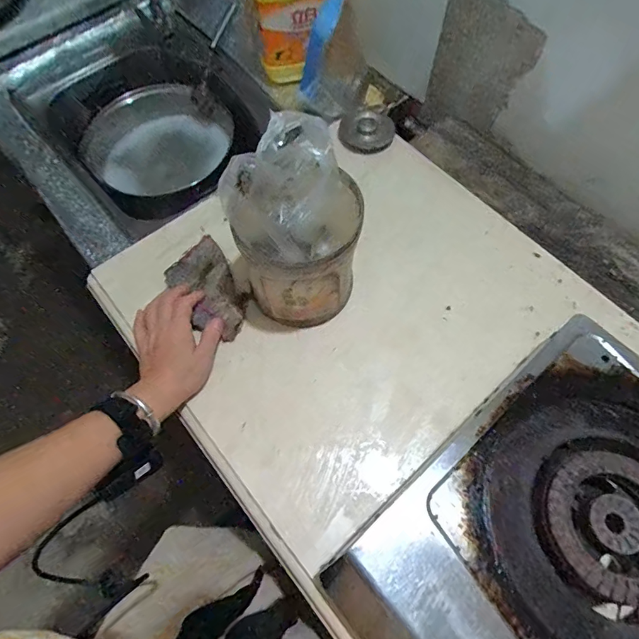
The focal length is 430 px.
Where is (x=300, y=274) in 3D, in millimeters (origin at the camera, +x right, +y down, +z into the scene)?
(-18, -44, 420)

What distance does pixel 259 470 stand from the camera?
1.540 ft

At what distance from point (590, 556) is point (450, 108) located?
656 millimetres

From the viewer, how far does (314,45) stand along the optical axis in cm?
67.9

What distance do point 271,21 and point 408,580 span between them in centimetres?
79.5

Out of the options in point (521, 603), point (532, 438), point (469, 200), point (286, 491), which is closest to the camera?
point (521, 603)

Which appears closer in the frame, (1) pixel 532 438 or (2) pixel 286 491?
(1) pixel 532 438

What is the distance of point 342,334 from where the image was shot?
0.527 m

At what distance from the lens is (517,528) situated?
1.188 feet

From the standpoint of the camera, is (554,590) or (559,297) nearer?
(554,590)

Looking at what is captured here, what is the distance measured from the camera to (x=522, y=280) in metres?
0.564

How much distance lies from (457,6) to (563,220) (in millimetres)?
346

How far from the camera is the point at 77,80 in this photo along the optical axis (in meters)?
0.884

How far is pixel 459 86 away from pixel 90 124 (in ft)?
2.280

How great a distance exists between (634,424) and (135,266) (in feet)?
1.972

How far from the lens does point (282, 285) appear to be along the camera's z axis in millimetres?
451

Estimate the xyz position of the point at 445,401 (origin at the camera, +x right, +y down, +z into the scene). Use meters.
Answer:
(0.146, 0.095, 0.497)

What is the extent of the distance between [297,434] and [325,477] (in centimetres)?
5.5

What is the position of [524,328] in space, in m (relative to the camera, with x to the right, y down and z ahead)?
(0.256, 0.011, 0.535)

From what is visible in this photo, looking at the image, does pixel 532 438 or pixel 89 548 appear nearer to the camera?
pixel 532 438

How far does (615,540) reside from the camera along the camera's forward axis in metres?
0.361

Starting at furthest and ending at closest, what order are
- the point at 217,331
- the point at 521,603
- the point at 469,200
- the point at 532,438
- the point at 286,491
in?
the point at 469,200
the point at 217,331
the point at 286,491
the point at 532,438
the point at 521,603

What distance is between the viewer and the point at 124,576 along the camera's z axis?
0.498 meters
